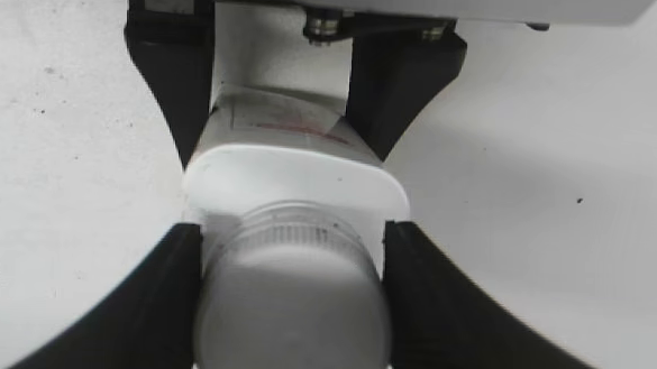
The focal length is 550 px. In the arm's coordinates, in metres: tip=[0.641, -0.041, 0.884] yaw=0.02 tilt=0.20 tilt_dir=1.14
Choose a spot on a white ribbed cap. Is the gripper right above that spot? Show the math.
White ribbed cap: pixel (291, 333)
Going straight down, the gripper lands at: (295, 266)
Error right in the image ≈ -0.002 m
Error up in the image ≈ -0.005 m
Image right, in the arm's axes = (cos(yaw), sin(yaw)) = (cos(0.02), sin(0.02)) = (1.000, 0.020)
Image up, in the arm's axes = (-sin(yaw), cos(yaw)) = (-0.020, 1.000)
Move = error right × image right + error up × image up = -0.002 × (1.000, 0.020) + (-0.005) × (-0.020, 1.000) = (-0.002, -0.005) m
New position = tip + move = (0.641, -0.041) + (-0.002, -0.005) = (0.639, -0.046) m
Distance to move = √((-0.002)² + (-0.005)²) = 0.005 m
Lined up (within 0.02 m)? 0.005 < 0.02, so yes
